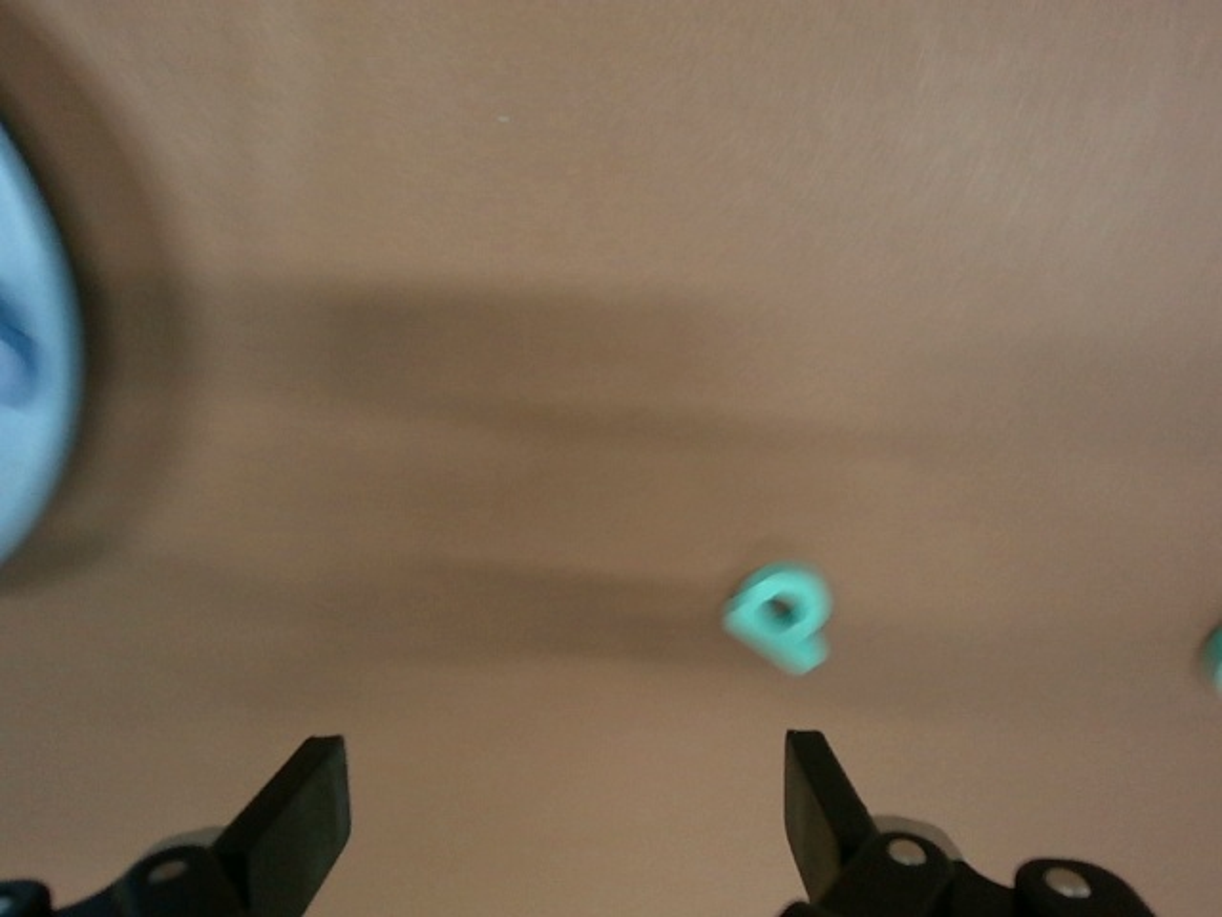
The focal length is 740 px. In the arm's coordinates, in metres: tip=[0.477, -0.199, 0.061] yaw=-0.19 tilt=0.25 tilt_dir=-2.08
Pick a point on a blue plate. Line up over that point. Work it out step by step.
Blue plate: at (41, 319)
Spot straight below the gripper: (601, 594)
Error right in the picture ≈ -0.154 m
Error up in the picture ≈ 0.087 m
Picture right, in the arm's axes = (cos(yaw), sin(yaw)) = (cos(-0.19), sin(-0.19)) = (0.982, -0.189)
Picture up, in the arm's axes = (-sin(yaw), cos(yaw)) = (0.189, 0.982)
Move = error right × picture right + error up × picture up = -0.154 × (0.982, -0.189) + 0.087 × (0.189, 0.982) = (-0.135, 0.115) m
Target = tip + move = (0.477, -0.199) + (-0.135, 0.115) = (0.342, -0.084) m
Length of the move = √((-0.135)² + 0.115²) = 0.177 m
Lined up before moving (within 0.02 m)? 0.177 ≥ 0.02, so no
